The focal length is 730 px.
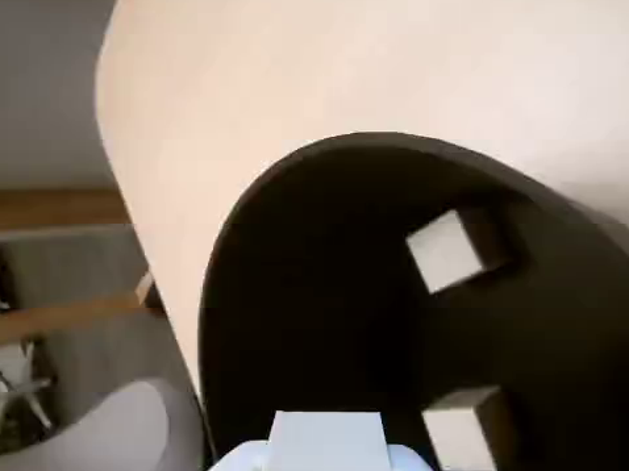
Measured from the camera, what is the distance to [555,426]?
0.20 m

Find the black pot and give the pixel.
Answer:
(276, 279)

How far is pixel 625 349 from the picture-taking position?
0.601 feet

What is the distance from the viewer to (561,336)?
0.20 meters

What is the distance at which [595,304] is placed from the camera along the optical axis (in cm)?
19.0

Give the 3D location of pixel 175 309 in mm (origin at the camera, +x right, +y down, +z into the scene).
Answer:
(-71, 37, 362)

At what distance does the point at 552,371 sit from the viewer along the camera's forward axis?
0.20m

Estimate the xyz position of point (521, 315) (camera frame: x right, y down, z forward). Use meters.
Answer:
(0.062, 0.024, 0.208)

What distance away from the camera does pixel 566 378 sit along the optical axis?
20.0 centimetres

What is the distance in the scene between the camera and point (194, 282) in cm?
34.6

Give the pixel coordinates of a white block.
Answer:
[327,465]

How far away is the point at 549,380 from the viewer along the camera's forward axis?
0.670ft
